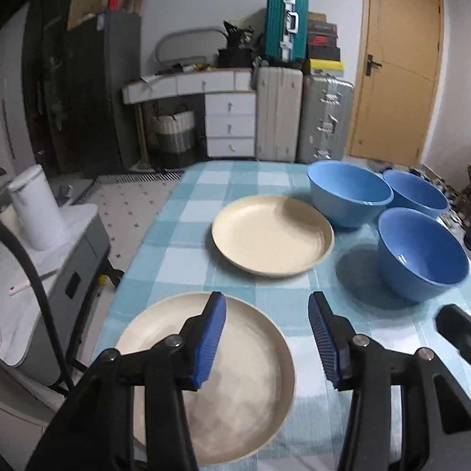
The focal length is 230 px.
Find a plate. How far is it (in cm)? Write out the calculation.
Pixel: (278, 237)
Edges: (212, 236), (334, 236)
Apparent size = 334 - 212 = 122 px
True size ≈ 19.5 cm
Depth = focal length · true size / apparent size = 230 · 19.5 / 122 = 36.8 cm
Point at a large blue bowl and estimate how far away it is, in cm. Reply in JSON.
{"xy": [356, 205], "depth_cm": 33.8}
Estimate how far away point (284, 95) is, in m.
1.270
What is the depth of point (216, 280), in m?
0.311
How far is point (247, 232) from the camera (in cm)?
39.0
